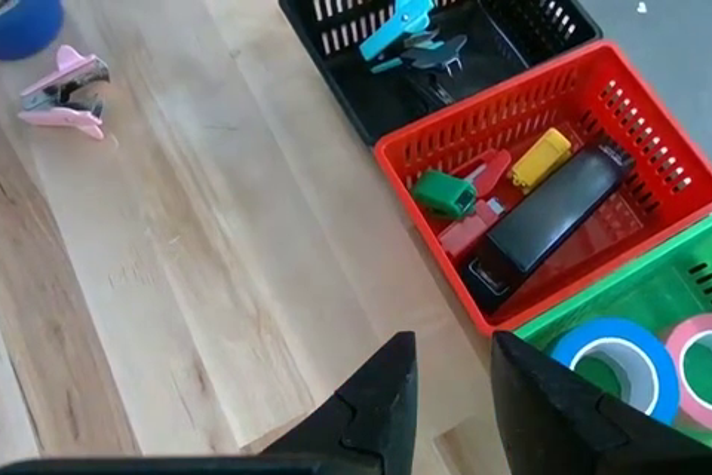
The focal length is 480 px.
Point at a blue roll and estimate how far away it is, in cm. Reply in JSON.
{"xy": [610, 339], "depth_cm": 22.0}
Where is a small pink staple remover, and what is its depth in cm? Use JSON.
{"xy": [51, 106], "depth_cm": 29.0}
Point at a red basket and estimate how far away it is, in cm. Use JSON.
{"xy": [585, 95], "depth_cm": 29.0}
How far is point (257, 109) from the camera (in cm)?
30.7
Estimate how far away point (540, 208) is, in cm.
23.6
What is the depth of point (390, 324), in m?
0.271
